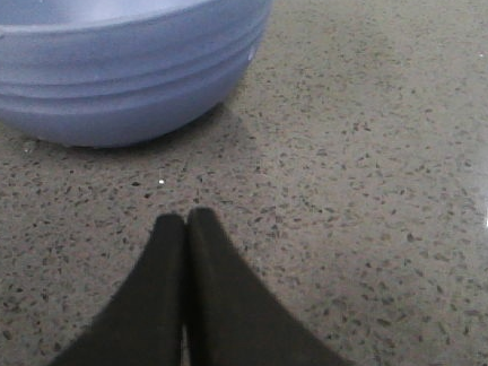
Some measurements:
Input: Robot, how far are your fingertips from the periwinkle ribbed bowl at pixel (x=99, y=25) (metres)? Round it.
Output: 0.08 m
